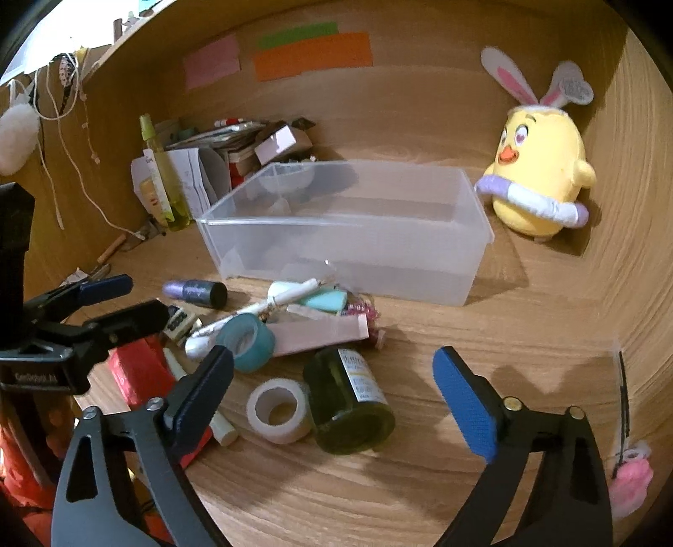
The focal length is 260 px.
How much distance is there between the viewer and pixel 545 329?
0.569 ft

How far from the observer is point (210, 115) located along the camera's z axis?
1.378ft

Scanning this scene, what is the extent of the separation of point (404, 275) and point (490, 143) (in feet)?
1.01

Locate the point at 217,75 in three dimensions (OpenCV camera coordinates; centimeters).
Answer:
(-22.4, -40.2, 35.6)

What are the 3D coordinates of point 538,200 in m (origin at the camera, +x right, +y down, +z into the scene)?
(0.215, -0.083, 0.198)

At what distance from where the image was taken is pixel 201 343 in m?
0.18

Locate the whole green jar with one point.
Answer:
[350,403]

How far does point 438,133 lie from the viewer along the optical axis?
1.118 feet

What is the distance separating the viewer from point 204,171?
1.094ft

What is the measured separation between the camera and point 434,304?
0.22 meters

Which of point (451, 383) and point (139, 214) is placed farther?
point (139, 214)

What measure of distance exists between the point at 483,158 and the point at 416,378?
368 mm

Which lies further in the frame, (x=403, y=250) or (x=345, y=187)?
(x=345, y=187)

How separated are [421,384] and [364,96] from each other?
15.95 inches

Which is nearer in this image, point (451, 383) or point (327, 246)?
point (451, 383)

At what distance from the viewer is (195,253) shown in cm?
33.2

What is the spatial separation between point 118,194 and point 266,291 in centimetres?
42.5

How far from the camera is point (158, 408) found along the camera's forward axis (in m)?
0.06
